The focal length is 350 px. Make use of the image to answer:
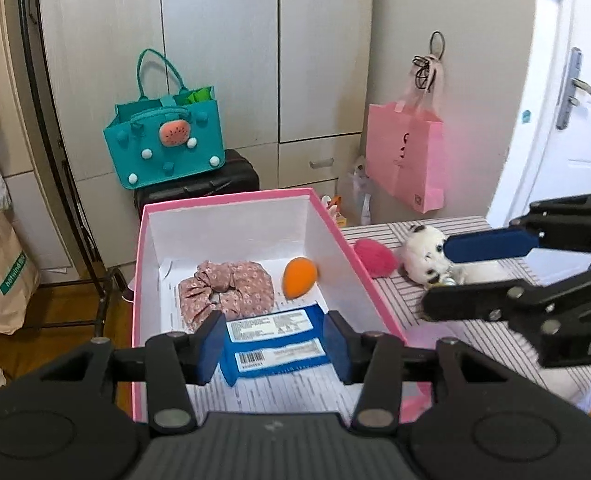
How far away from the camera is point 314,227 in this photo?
418mm

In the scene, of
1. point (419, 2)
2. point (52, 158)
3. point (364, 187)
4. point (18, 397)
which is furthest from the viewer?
point (364, 187)

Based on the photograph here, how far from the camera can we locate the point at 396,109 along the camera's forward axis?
0.970 metres

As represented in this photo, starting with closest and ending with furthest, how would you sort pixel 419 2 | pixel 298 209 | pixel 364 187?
1. pixel 298 209
2. pixel 419 2
3. pixel 364 187

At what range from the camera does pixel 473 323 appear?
0.405 metres

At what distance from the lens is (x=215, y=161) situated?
0.912m

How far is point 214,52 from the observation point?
2.937 feet

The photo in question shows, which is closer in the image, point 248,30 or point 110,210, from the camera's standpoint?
point 248,30

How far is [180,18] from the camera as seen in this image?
79.3cm

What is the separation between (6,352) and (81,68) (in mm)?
1069

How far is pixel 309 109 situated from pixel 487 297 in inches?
43.88

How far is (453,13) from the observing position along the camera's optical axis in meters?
0.706

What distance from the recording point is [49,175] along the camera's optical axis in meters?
1.013

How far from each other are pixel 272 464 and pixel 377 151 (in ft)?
3.629

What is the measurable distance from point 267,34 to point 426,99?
20.18 inches

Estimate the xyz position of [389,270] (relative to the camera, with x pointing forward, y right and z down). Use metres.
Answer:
(0.456, 0.127, 0.041)

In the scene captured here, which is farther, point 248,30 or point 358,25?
point 358,25

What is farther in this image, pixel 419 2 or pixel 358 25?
pixel 358 25

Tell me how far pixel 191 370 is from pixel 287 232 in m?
0.352

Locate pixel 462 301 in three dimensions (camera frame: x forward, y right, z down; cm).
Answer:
(14.1, 7.6, 2.7)

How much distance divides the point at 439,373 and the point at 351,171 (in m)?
1.273

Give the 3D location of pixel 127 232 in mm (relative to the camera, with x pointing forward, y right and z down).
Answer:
(1122, -591, -28)

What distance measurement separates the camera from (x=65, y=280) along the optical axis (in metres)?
1.218
